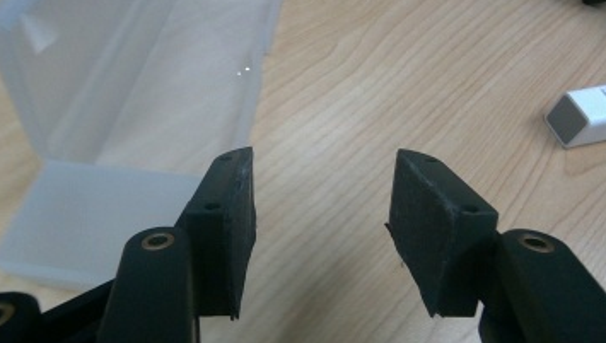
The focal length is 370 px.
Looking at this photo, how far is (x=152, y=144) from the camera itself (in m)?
0.173

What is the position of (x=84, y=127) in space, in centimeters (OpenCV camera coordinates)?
(-9.5, -1.9, 15.7)

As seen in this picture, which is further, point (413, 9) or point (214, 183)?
point (413, 9)

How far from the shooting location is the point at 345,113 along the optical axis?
0.183 meters

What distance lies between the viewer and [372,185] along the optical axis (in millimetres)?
162

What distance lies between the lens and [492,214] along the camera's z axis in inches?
2.87

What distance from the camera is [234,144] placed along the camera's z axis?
0.566ft

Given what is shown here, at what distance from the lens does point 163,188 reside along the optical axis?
4.97 inches

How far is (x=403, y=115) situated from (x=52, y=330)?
161 millimetres

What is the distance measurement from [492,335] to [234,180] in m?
0.062

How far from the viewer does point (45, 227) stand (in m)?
0.131

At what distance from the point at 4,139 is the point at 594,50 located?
1.028ft

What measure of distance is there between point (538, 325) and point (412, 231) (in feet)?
0.132

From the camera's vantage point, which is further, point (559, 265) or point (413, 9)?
point (413, 9)

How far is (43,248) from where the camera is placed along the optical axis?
0.128 metres

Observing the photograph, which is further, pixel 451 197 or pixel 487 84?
pixel 487 84

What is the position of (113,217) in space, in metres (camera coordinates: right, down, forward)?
(-0.069, 0.017, 0.132)
